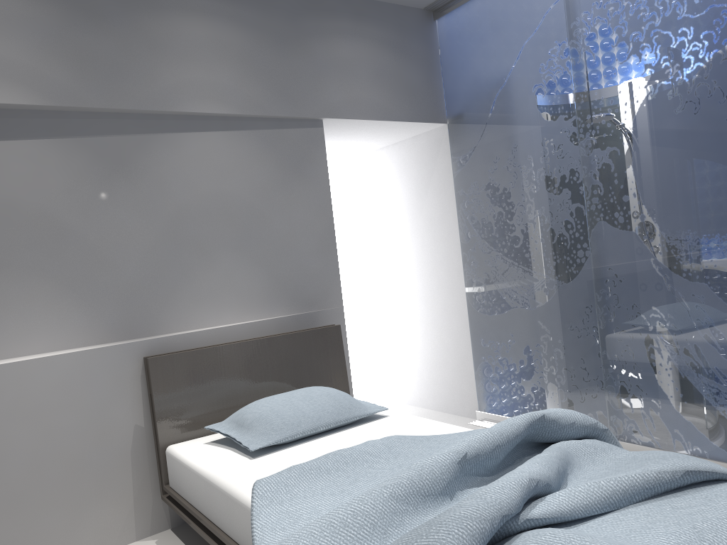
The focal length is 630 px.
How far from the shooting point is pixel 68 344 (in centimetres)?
288

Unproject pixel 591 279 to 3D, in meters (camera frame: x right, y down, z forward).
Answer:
(1.22, 0.04, 3.35)

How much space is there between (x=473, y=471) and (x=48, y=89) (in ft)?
7.97

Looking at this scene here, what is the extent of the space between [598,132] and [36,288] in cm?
280

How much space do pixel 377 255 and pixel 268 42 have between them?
204 centimetres

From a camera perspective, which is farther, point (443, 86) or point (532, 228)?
point (443, 86)

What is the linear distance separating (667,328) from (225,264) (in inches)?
87.3

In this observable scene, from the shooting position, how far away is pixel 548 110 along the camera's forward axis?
347 cm

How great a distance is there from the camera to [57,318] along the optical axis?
9.39 feet

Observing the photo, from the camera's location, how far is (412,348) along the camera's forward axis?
4.78 metres

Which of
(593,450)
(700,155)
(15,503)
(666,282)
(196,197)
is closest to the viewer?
(593,450)

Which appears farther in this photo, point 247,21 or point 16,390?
point 247,21

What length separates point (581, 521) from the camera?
156 cm

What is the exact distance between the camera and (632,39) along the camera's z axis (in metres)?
2.99

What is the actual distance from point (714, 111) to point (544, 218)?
3.47 feet

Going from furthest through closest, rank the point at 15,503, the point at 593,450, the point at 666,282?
the point at 666,282 → the point at 15,503 → the point at 593,450

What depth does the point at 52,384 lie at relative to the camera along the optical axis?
2676mm

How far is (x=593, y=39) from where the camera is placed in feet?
10.4

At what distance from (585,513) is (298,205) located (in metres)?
2.42

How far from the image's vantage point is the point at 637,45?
2976mm

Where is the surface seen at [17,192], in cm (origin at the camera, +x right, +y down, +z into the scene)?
(-154, -36, 280)

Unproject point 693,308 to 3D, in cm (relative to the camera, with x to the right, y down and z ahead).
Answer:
(151, 16, 288)

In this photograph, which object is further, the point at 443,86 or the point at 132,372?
the point at 443,86
